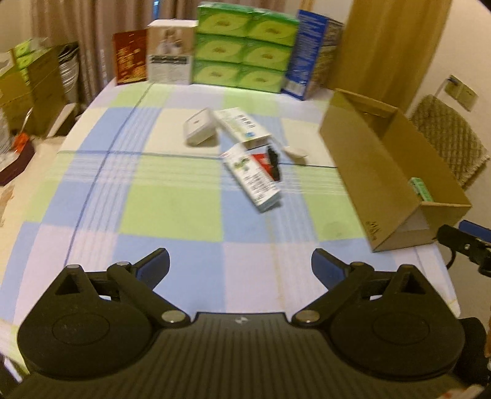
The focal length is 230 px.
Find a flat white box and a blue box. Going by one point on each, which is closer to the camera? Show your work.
Flat white box: pixel (199, 127), depth ≈ 40.1 cm
Blue box: pixel (310, 52), depth ≈ 53.2 cm
Comparison: 40.1 < 53.2
Answer: flat white box
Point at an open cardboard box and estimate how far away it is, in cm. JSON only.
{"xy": [368, 172], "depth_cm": 34.7}
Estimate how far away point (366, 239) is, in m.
0.347
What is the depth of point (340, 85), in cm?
76.1
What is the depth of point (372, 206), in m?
0.337
